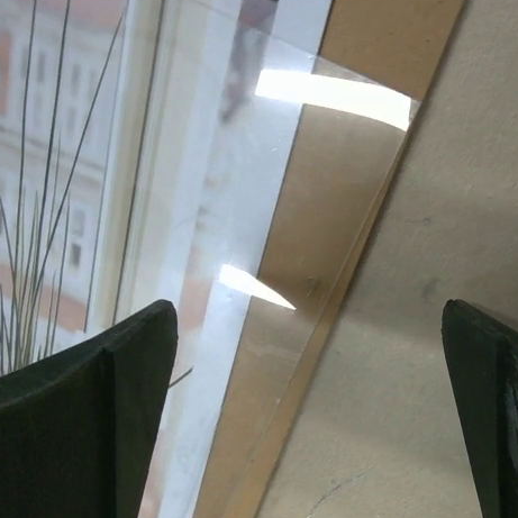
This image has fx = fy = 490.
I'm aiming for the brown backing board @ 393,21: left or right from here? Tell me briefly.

Right!

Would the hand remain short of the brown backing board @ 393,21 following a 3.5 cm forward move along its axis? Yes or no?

Yes.

